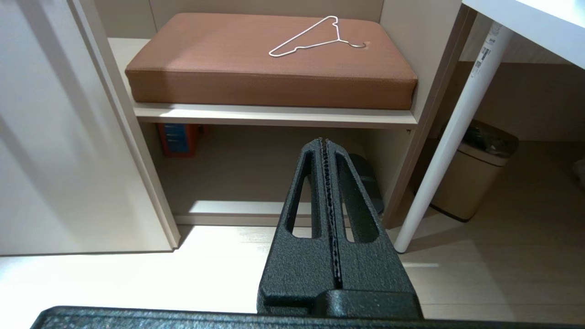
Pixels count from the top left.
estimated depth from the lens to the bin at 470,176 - 93.1 centimetres.
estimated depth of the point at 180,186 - 103.1 centimetres.
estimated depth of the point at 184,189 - 102.3 centimetres.
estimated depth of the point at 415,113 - 72.9 centimetres.
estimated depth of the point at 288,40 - 82.8 centimetres.
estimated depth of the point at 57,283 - 81.6 centimetres.
